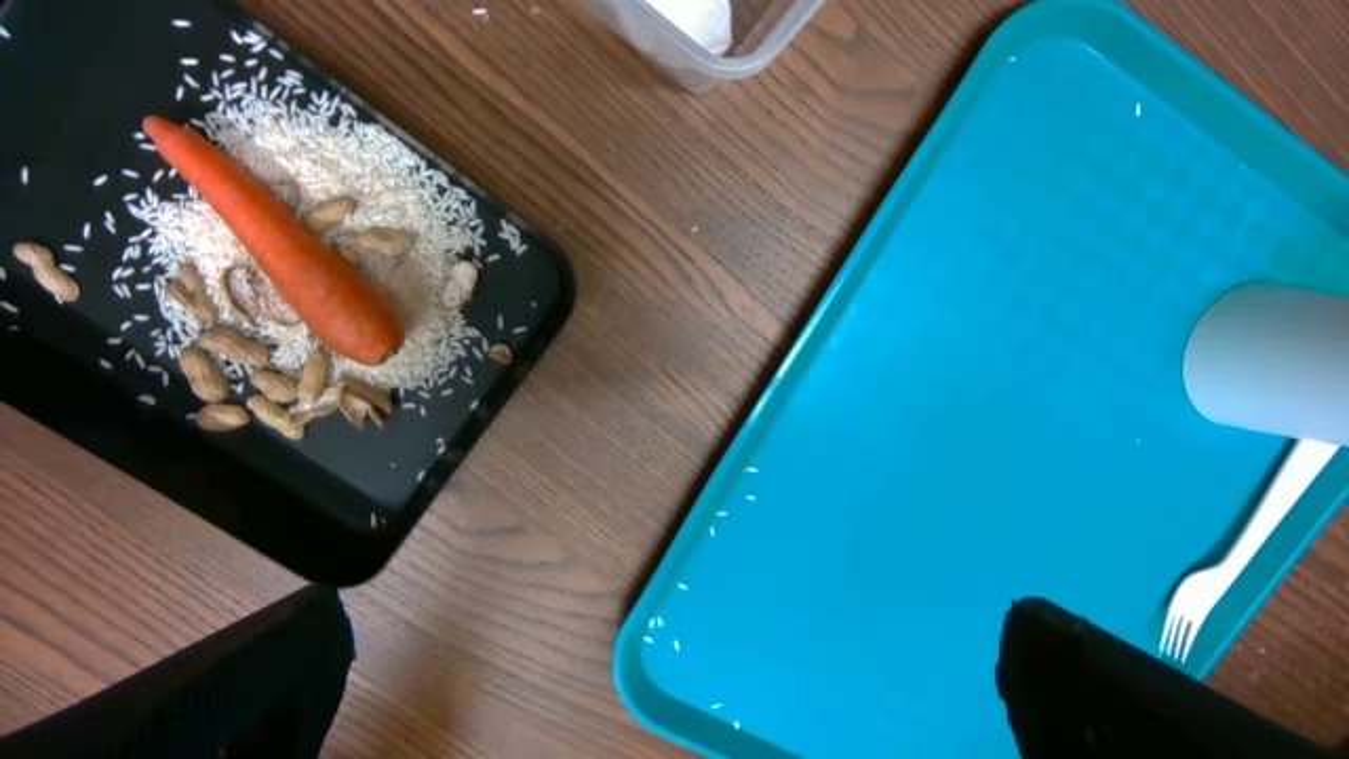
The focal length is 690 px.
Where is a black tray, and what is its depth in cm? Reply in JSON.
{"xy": [321, 498], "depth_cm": 32.8}
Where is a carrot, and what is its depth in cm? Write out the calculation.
Pixel: (340, 304)
Endpoints: (177, 125), (386, 357)
Size in pixels = sqrt((386 - 177)^2 + (357 - 125)^2) = 312 px
Actual size: about 12.9 cm
Depth = focal length * actual size / size in pixels = 690 * 12.9 / 312 = 28.5 cm
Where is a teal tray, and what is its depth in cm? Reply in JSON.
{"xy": [976, 462], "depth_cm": 35.3}
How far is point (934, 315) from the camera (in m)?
0.335
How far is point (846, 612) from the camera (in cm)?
36.5
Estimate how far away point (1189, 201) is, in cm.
33.3
